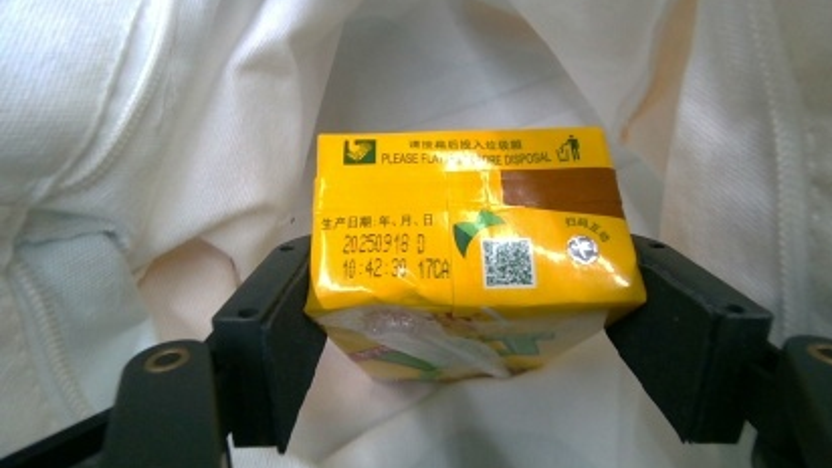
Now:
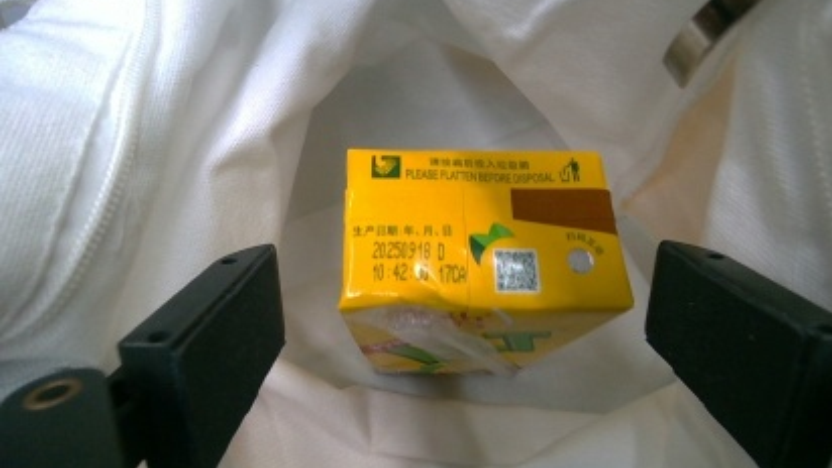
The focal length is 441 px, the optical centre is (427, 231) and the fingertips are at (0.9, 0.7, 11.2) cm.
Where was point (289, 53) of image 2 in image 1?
out of view
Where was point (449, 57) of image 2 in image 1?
[464, 15]
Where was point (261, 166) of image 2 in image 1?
[282, 75]
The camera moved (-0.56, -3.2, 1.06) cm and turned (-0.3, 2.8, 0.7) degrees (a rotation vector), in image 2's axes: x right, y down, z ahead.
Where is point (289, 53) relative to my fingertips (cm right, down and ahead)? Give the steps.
In image 1: out of view, so can't triangulate
Depth by eye ~ 13.2 cm
Right of the camera = (x - centre x) * depth / focal length = (289 - 427) * 13.2 / 441 = -4.1 cm
Down from the camera = (y - centre y) * depth / focal length = (53 - 231) * 13.2 / 441 = -5.3 cm
From the fingertips = (right, down, depth) - fingertips = (-4.1, -5.3, 13.2) - (0.9, 0.7, 11.2) = (-5.0, -6.0, 2.0) cm
Would the fingertips close on that exact spot? no
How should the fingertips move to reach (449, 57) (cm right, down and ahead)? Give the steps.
In image 1: (464, 15)
Lens distortion: small
With the camera's turn undone = (464, 15) rotated by (0.3, -2.8, -0.7) degrees = (440, 12)
Disparity in y = 12 - 57 = -45 px
Pixels from centre = 12 - 231 = -219 px
Depth = (focal length * move down - pixels from centre * move ahead) / disparity = (441 * (-3.2) - (-219) * 1.06) / (-45) = (-1411.2 - (-232.14)) / (-45) = -1179.06 / (-45) = 26.2 cm
Right of the camera = (x - centre x) * depth / focal length = (449 - 427) * 26.2 / 441 = 1.3 cm
Down from the camera = (y - centre y) * depth / focal length = (57 - 231) * 26.2 / 441 = -10.3 cm
From the fingertips = (right, down, depth) - fingertips = (1.3, -10.3, 26.2) - (0.9, 0.7, 11.2) = (0.4, -11.0, 15.0) cm
Would the fingertips close on that exact spot? no
